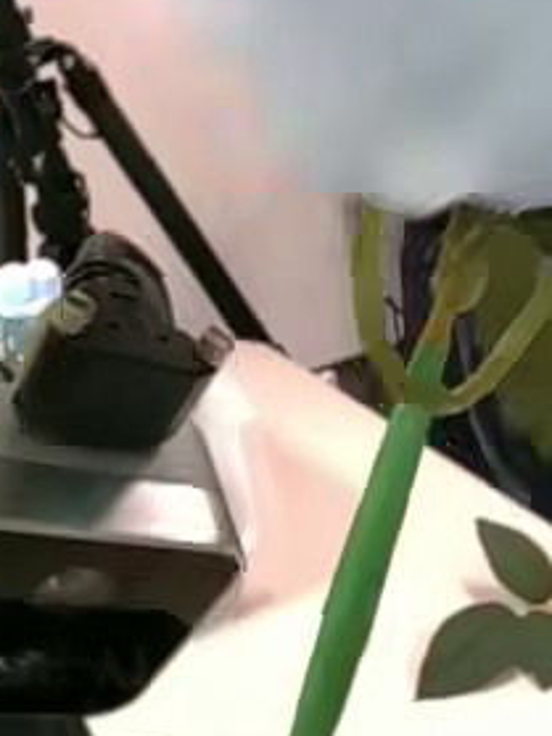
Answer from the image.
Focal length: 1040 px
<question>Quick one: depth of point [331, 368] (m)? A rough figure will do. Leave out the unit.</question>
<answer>2.62</answer>
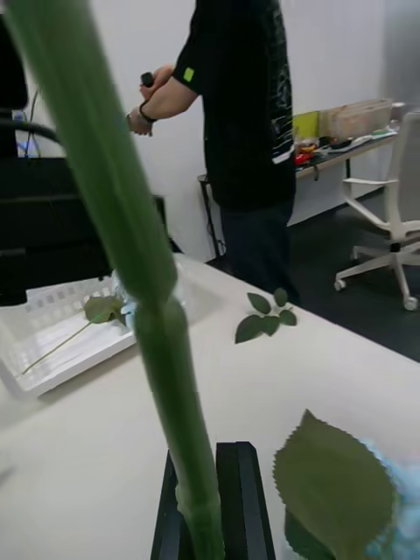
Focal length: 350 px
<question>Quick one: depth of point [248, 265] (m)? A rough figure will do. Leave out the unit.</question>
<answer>1.14</answer>
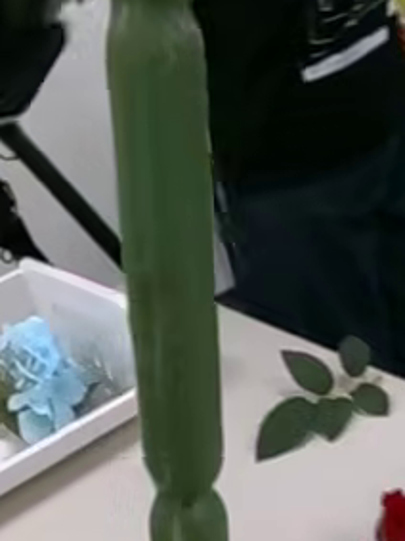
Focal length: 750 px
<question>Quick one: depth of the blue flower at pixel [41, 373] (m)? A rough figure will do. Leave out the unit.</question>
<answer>0.70</answer>
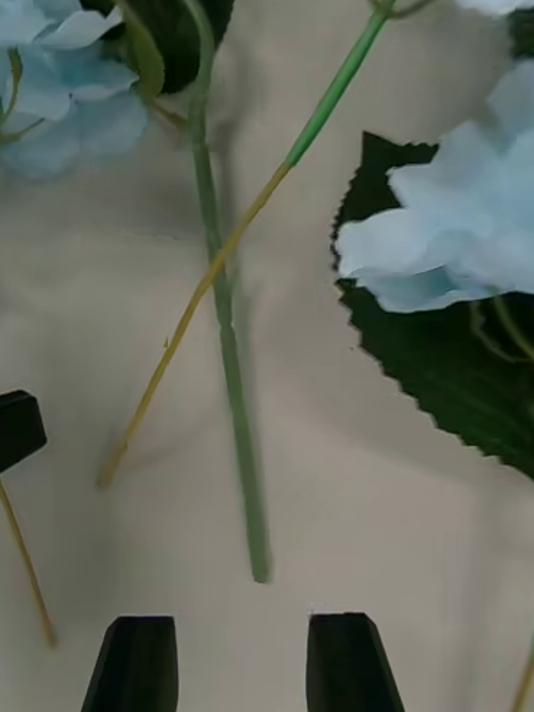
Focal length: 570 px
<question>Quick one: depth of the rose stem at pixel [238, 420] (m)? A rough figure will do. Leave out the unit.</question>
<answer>0.21</answer>
